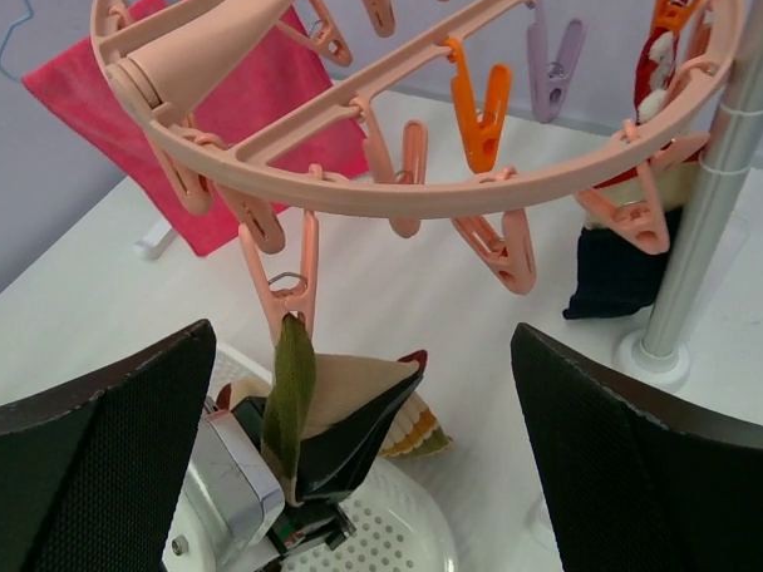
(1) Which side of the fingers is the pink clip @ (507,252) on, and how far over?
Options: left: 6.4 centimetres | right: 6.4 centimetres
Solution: right: 6.4 centimetres
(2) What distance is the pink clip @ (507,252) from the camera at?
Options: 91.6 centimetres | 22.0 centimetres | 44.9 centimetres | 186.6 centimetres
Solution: 22.0 centimetres
